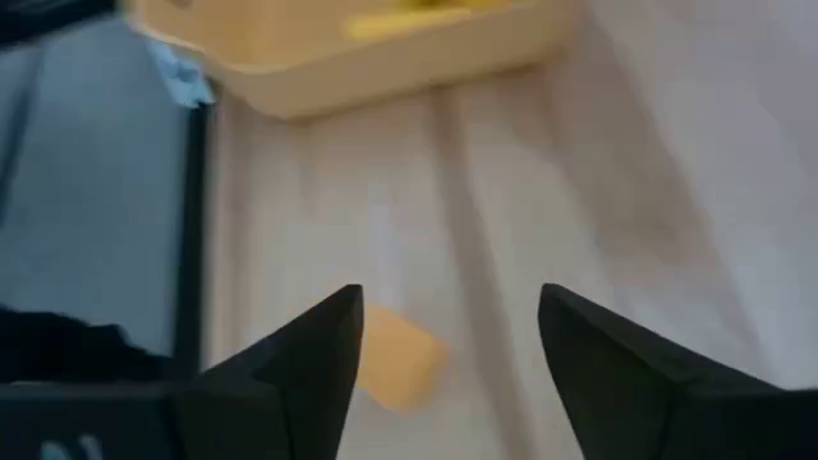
the yellow block at (404, 353) ahead of fingertips along the approach axis (inches) = 1.6
tool-frame planar fingertip move to the yellow block at (404, 353) (inches; positive means right and down) = (-0.5, +1.8)
